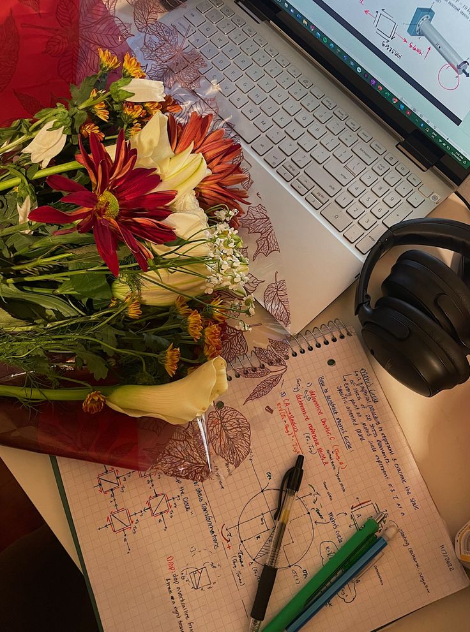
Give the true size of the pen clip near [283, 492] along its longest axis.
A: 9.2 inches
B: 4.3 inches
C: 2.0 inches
C: 2.0 inches
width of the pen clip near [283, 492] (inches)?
0.3 inches.
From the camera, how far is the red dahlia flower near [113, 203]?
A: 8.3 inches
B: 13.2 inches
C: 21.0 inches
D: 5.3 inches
C: 21.0 inches
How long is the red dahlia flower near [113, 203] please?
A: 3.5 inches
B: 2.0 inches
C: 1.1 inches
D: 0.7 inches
A: 3.5 inches
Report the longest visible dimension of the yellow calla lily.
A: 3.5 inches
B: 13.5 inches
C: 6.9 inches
A: 3.5 inches
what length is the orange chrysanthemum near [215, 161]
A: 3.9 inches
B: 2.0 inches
A: 3.9 inches
